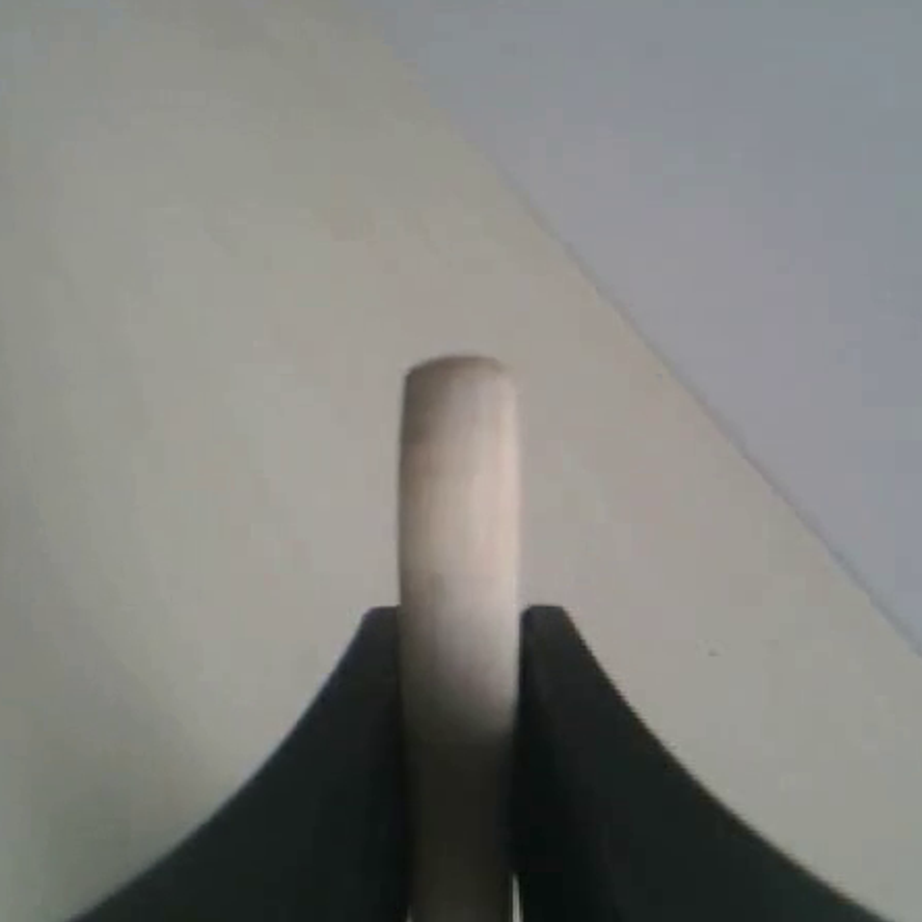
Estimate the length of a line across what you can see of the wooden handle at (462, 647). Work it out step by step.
Real span ≈ 1.0 cm
Endpoints: (401, 647), (518, 647)
Span in the image = 518 − 401 = 117 px
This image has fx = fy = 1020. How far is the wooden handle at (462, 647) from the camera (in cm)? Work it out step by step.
Distance from the camera = focal length × real span / span in the image = 1020 × 1.0 / 117 = 8.7 cm
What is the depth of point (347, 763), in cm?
8.3
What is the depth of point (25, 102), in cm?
37.8
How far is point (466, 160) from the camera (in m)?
0.528
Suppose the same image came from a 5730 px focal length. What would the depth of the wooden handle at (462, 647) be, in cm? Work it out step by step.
Distance from the camera = focal length × real span / span in the image = 5730 × 1.0 / 117 = 49.0 cm
